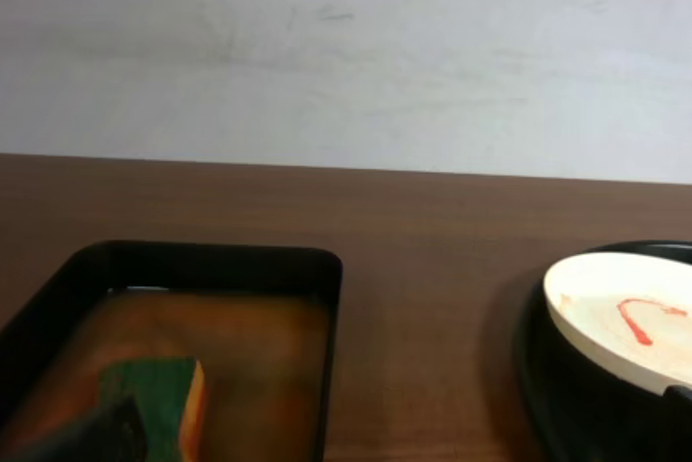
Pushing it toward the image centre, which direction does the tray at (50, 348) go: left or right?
right
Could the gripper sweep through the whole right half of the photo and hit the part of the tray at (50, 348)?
no
